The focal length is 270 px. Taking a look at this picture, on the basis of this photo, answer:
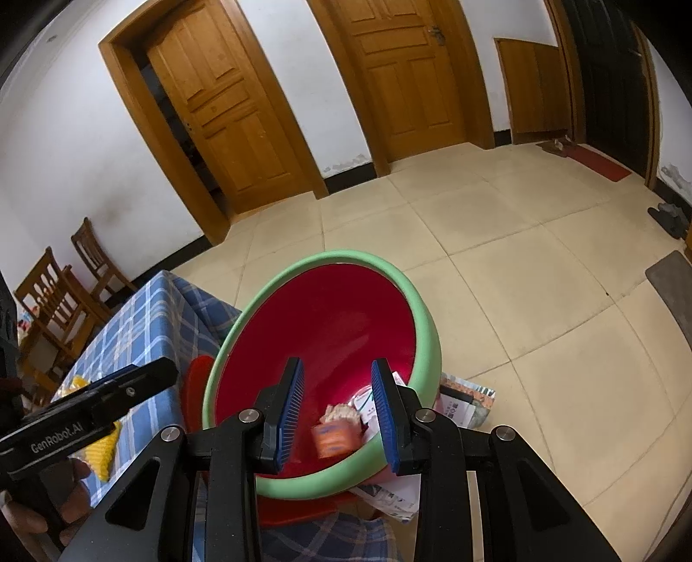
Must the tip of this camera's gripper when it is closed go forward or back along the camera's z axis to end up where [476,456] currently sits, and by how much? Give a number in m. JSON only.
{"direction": "back", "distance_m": 0.067}

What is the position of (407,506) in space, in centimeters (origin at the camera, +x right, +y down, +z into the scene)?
(9.3, 29.4, 27.9)

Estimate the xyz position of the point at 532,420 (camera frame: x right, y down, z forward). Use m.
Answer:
(0.483, 0.314, 0.489)

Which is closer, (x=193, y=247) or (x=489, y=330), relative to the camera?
(x=489, y=330)

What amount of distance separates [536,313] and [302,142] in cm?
155.7

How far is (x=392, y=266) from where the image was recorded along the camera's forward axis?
9.26 inches

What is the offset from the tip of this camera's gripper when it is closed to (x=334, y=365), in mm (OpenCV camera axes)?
(-10, 73, 281)

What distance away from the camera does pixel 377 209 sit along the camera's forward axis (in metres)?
1.39

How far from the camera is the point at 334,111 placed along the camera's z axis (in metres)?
1.35

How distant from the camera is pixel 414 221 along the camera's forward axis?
1.22 metres

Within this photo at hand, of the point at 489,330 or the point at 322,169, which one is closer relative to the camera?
the point at 489,330

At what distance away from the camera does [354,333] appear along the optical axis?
0.37 metres

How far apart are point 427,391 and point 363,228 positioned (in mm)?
1229

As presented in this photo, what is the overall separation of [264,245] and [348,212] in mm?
547

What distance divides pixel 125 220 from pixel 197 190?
700 mm

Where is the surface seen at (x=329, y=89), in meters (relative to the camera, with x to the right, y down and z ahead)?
(-0.066, -1.233, 1.246)

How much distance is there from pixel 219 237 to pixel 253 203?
410 millimetres

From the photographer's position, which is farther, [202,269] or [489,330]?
[202,269]

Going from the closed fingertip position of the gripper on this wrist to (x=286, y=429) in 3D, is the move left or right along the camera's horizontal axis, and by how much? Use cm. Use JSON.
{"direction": "left", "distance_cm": 1.9}

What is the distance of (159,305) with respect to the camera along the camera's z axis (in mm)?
353

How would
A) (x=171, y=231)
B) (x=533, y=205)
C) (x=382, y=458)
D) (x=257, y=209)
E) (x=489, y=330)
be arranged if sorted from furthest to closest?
(x=257, y=209)
(x=171, y=231)
(x=533, y=205)
(x=489, y=330)
(x=382, y=458)

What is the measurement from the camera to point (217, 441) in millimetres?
64

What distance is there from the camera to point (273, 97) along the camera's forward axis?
4.127ft

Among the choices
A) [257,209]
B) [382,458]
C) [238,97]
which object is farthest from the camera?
[257,209]

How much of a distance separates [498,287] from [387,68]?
1622 millimetres

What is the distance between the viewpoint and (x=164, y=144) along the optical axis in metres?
1.32

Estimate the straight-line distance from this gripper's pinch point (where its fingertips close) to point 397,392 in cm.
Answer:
4.2
